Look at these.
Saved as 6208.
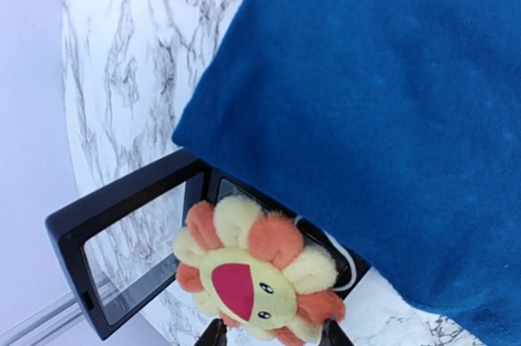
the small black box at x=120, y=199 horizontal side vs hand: Left.
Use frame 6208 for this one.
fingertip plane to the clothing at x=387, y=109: 1.1 centimetres.
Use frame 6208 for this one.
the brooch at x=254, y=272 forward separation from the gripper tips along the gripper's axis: 0.8 centimetres.
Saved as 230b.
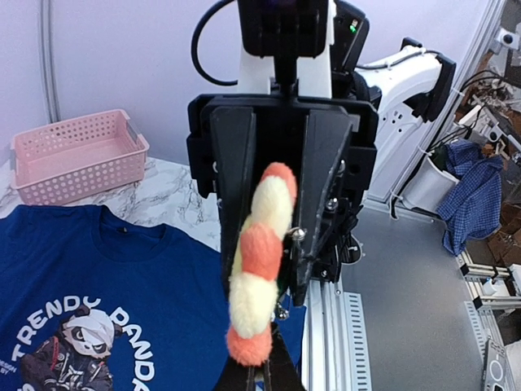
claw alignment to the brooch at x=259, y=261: Right 0.0 centimetres / up 4.6 centimetres.
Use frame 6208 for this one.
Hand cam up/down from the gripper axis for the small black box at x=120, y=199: Up.
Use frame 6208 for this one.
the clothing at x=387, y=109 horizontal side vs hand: Right.
